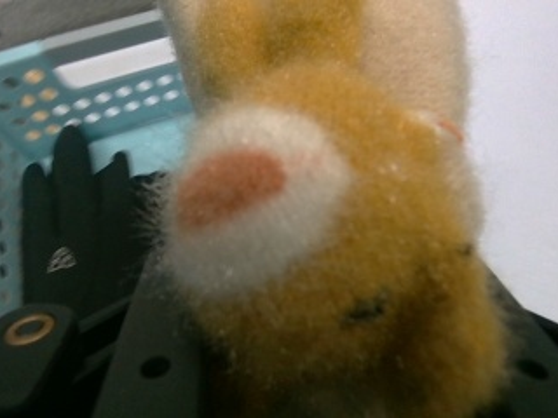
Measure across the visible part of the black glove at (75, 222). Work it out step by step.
Real span ≈ 7.2 cm
Edge pixels: (23, 222), (135, 222)
Apparent span = 135 − 23 = 112 px
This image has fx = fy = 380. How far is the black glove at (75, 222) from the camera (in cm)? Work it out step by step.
Distance = focal length × real span ÷ apparent span = 380 × 7.2 ÷ 112 = 24.4 cm
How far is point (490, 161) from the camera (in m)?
0.276
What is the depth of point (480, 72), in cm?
30.6
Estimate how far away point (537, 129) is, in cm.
28.5
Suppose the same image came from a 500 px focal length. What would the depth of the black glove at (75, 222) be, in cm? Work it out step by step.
Distance = focal length × real span ÷ apparent span = 500 × 7.2 ÷ 112 = 32.1 cm
